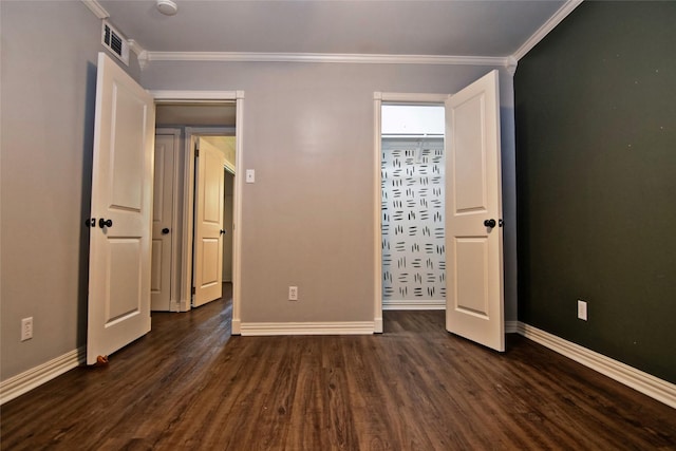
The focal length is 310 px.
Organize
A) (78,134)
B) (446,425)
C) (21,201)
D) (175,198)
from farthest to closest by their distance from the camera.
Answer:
(175,198) > (78,134) > (21,201) > (446,425)

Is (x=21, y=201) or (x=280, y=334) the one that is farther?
(x=280, y=334)

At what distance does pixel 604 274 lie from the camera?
1.80 metres

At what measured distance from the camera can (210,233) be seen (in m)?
3.77

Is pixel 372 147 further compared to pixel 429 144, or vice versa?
pixel 429 144

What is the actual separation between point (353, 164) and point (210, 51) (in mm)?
1485

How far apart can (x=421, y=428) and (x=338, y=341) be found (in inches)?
44.3

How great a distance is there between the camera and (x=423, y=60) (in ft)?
8.66

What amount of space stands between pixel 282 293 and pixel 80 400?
1331 millimetres

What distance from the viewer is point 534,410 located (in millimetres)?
1378

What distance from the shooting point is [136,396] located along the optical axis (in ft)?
4.90

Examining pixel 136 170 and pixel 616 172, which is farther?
pixel 136 170

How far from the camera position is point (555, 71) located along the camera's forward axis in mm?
2182

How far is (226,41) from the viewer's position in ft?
7.88

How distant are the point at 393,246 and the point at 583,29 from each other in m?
2.39

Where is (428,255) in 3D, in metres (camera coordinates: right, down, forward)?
(1.05, 0.34, 3.59)

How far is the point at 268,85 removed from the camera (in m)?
2.59

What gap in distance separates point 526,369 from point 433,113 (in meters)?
2.78

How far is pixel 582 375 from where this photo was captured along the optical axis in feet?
5.73

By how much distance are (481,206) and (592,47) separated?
44.9 inches

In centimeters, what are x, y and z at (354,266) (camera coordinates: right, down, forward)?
(14, 34, 255)

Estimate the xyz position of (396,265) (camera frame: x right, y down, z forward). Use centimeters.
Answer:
(68, 47, 359)

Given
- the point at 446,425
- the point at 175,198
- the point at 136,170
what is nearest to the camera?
the point at 446,425
